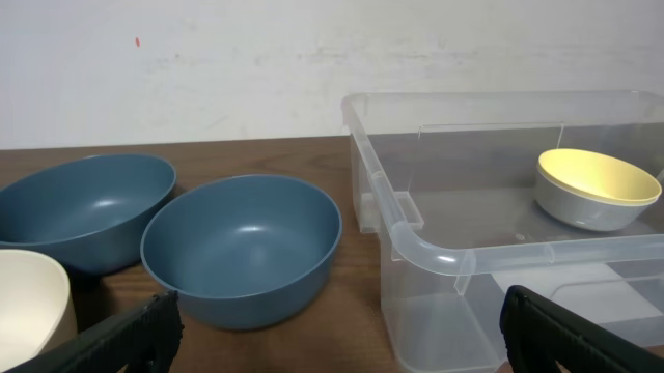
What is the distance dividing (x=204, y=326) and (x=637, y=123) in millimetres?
521

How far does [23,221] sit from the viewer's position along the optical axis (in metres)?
0.34

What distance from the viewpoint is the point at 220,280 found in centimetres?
30.8

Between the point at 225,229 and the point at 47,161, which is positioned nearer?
the point at 225,229

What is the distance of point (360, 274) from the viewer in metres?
0.32

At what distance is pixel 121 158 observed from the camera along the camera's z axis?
387 millimetres

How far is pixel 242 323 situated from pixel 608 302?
0.23 meters

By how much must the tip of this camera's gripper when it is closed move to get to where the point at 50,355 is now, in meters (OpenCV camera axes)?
(-0.050, -0.004, -0.036)

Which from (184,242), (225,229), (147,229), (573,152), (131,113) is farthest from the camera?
(131,113)

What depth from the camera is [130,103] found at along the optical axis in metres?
0.55

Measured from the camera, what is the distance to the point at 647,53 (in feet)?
1.95

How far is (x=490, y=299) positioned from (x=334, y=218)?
157 millimetres

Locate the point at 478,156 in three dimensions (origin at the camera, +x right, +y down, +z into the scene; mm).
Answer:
(178, -38, 415)

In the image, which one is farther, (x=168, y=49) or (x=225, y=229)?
(x=168, y=49)

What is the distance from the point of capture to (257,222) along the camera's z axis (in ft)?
1.19

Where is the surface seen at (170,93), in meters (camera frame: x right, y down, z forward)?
(-0.268, -0.154, 0.550)

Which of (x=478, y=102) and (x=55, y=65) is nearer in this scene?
(x=478, y=102)

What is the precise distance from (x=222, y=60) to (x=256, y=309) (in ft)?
1.41

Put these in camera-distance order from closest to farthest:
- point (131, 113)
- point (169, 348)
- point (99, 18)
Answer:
point (169, 348)
point (99, 18)
point (131, 113)

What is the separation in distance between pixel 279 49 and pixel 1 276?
43.2 cm

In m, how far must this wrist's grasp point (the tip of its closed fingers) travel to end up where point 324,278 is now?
0.19

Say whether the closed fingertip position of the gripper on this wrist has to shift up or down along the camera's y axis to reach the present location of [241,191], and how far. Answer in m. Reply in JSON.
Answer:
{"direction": "up", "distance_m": 0.030}

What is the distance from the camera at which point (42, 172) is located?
0.36m

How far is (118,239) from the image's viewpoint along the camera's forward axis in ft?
0.96

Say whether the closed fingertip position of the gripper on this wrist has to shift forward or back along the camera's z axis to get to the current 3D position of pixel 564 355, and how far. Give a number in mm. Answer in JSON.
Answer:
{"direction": "back", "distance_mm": 25}

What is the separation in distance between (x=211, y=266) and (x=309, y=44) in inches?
14.88

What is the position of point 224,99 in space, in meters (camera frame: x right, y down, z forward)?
(-0.184, -0.147, 0.564)
